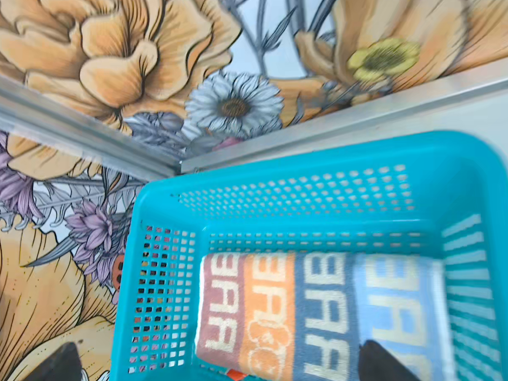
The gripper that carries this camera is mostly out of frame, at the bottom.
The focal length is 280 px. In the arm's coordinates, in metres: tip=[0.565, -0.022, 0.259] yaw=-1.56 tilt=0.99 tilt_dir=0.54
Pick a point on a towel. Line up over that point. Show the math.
Towel: pixel (291, 309)
Going straight down, the gripper lands at: (365, 326)
Error right in the picture: about -0.071 m
Error up in the picture: about 0.014 m
Picture right, in the arm's axes = (cos(yaw), sin(yaw)) = (cos(-1.56), sin(-1.56)) = (0.011, -1.000)
Picture up, in the arm's axes = (-sin(yaw), cos(yaw)) = (1.000, 0.011)
Move = error right * picture right + error up * picture up = -0.071 * (0.011, -1.000) + 0.014 * (1.000, 0.011) = (0.013, 0.071) m
Goal = tip + move = (0.565, -0.022) + (0.013, 0.071) = (0.578, 0.049) m
Length of the move = sqrt(0.013^2 + 0.071^2) = 0.072 m
Lined up before moving (within 0.02 m)? 0.072 >= 0.02, so no
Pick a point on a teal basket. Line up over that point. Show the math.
Teal basket: pixel (406, 195)
Going straight down, the gripper lands at: (365, 326)
Error right in the picture: about 0.054 m
Error up in the picture: about 0.098 m
Picture right, in the arm's axes = (cos(yaw), sin(yaw)) = (cos(-1.56), sin(-1.56)) = (0.011, -1.000)
Picture up, in the arm's axes = (-sin(yaw), cos(yaw)) = (1.000, 0.011)
Move = error right * picture right + error up * picture up = 0.054 * (0.011, -1.000) + 0.098 * (1.000, 0.011) = (0.099, -0.053) m
Goal = tip + move = (0.565, -0.022) + (0.099, -0.053) = (0.664, -0.075) m
Length of the move = sqrt(0.099^2 + (-0.053)^2) = 0.112 m
Lined up before moving (within 0.02 m)? 0.112 >= 0.02, so no
